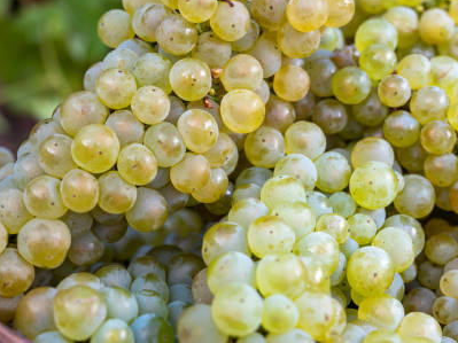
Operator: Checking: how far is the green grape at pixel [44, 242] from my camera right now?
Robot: 28.9 centimeters.
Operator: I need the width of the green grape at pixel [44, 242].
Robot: 1.5 centimeters.
